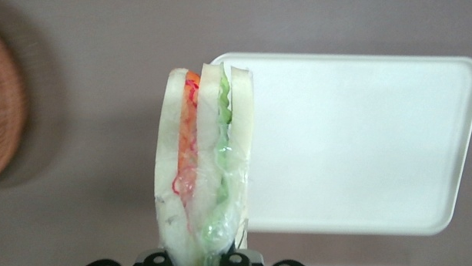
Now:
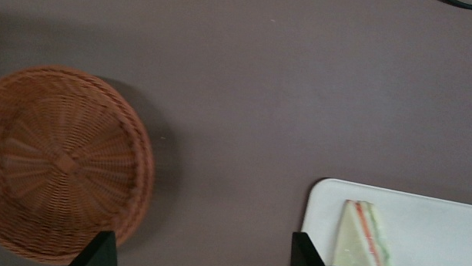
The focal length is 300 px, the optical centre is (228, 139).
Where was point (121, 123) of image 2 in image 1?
out of view
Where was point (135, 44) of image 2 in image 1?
out of view
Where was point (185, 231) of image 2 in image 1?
[85, 147]
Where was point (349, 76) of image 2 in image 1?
out of view
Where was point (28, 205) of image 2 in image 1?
out of view
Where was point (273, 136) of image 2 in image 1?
[150, 19]
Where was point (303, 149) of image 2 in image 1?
[188, 28]
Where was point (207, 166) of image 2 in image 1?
[87, 71]
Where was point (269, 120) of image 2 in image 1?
[141, 1]
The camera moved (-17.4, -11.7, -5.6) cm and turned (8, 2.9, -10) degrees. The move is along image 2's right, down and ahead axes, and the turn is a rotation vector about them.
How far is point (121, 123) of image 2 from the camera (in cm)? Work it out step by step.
In image 1: out of view, so can't triangulate
Estimated depth ≈ 46.0 cm
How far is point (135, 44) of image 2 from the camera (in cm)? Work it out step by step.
In image 1: out of view, so can't triangulate
Estimated depth ≈ 46.2 cm
